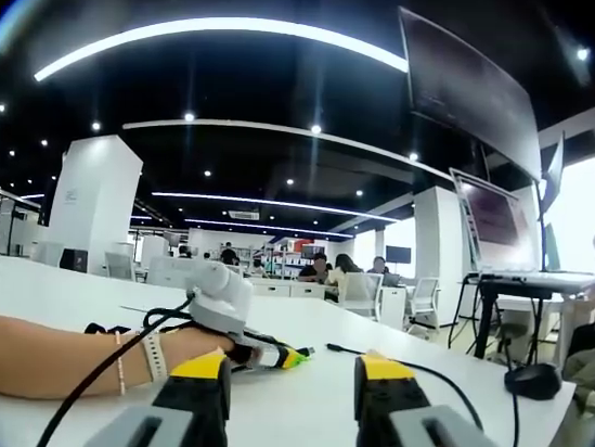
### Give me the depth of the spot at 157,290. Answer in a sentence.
Relative to the camera, the spot at 157,290 sits at a depth of 84.7 centimetres.

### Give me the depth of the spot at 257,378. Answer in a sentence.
Relative to the camera, the spot at 257,378 sits at a depth of 24.0 centimetres.

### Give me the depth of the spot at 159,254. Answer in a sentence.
Relative to the camera, the spot at 159,254 sits at a depth of 231.0 centimetres.

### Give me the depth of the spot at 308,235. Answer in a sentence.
Relative to the camera, the spot at 308,235 sits at a depth of 572.5 centimetres.

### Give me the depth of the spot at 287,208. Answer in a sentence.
Relative to the camera, the spot at 287,208 sits at a depth of 549.9 centimetres.

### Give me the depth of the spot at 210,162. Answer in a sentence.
Relative to the camera, the spot at 210,162 sits at a depth of 403.4 centimetres.

